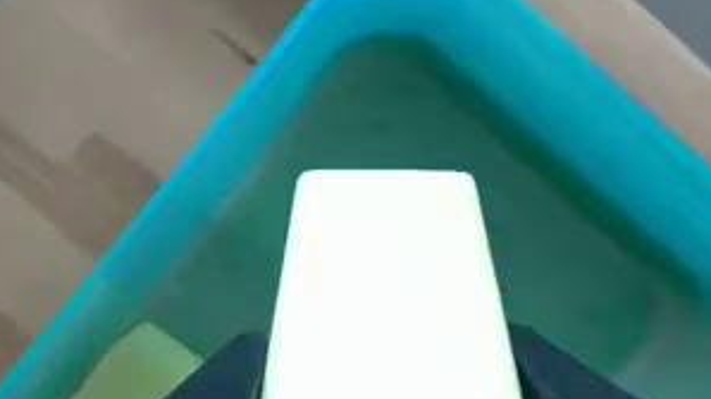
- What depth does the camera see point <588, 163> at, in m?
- 0.181 m
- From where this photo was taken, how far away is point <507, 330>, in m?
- 0.097 m
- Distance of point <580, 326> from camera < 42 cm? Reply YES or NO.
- YES
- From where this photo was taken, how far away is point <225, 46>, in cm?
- 19.9 cm
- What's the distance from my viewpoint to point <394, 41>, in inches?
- 7.6 in
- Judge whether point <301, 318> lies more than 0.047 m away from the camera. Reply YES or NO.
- YES
